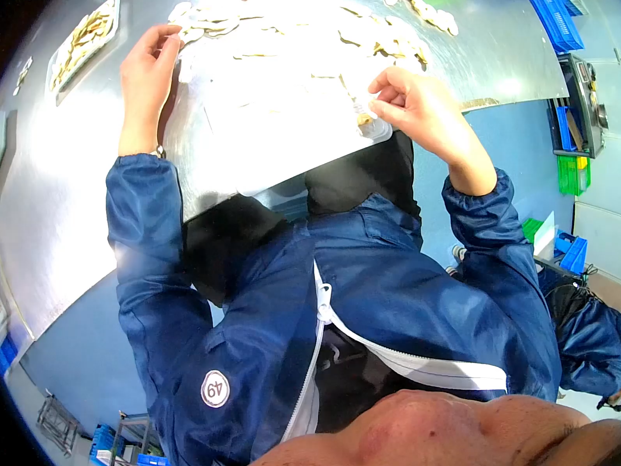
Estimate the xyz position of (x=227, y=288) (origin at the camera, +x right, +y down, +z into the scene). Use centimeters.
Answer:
(-12.5, 8.1, 33.5)

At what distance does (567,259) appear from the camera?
0.84 metres

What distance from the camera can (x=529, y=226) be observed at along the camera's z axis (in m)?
1.19

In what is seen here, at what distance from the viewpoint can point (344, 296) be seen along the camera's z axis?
6.54 inches

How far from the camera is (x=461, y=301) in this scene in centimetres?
15.2

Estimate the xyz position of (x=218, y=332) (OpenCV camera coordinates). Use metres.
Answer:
(-0.079, 0.081, 0.178)

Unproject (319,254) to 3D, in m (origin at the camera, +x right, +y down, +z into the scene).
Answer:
(0.008, 0.021, 0.235)

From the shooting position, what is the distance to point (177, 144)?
27.0 cm

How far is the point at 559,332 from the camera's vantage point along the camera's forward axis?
1.421ft

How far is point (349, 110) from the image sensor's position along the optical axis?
286mm

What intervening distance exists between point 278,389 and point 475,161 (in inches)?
10.71

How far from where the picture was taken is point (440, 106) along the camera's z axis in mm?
191

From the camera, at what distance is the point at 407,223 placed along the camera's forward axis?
41.6cm
